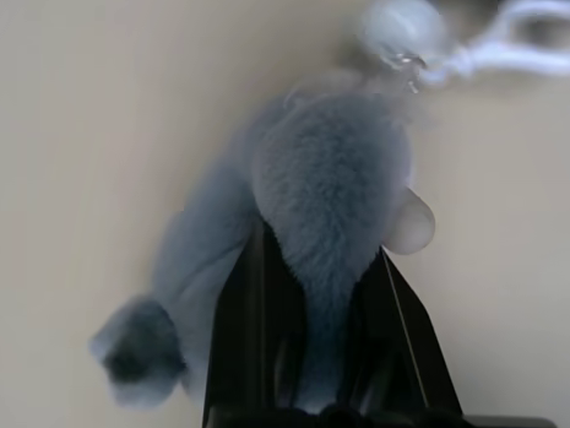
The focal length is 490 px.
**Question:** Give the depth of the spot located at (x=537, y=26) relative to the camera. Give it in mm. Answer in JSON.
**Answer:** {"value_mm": 153}

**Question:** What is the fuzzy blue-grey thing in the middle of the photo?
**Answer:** It looks like a small plush toy, perhaps a keychain charm.

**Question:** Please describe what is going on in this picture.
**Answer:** Two black gripper jaws reach in from the bottom, on either side of part of a fuzzy blue-grey item. The item is over a plain beige surface. A blurry, shiny round piece and a white cord-like loop are at the top right.

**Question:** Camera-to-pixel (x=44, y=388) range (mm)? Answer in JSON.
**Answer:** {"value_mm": 198}

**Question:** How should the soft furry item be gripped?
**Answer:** Close the jaws gently around its soft body, firmly enough to hold it without pulling on the fur or the attached parts.

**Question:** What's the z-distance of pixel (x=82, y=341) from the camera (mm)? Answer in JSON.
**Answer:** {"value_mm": 192}

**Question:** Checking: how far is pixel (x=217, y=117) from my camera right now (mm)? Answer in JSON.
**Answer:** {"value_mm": 171}

